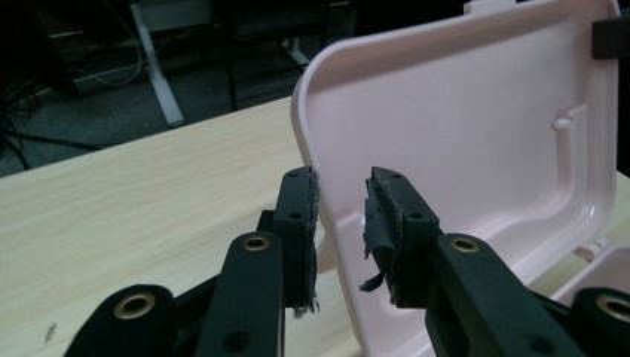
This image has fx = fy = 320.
Prompt: Which has the larger distance to the camera, the point at x=397, y=210 or the point at x=608, y=101? Reply in plain English.
Response: It would be the point at x=608, y=101.

Prompt: Report the depth value at the point at x=228, y=162. Reply in plain English.
Response: About 422 mm from the camera.

Prompt: I need the actual distance from the point at x=483, y=72 to the point at x=549, y=95, not the on-screen one. Reply in plain English.
Response: Close to 60 mm.

Prompt: How far is the point at x=263, y=240 from me, looking through this camera? Reply in plain English.
Response: I'd estimate 70 mm.

Prompt: Guess how far the point at x=341, y=103 is from the lens. Reply in plain English.
Response: I'd say 150 mm.

Prompt: I want to know how far the point at x=483, y=72 is from the camera. Reply in plain English.
Response: 184 mm, roughly.

Prompt: depth of the point at x=549, y=95
Reply in plain English.
Response: Somewhere near 207 mm.

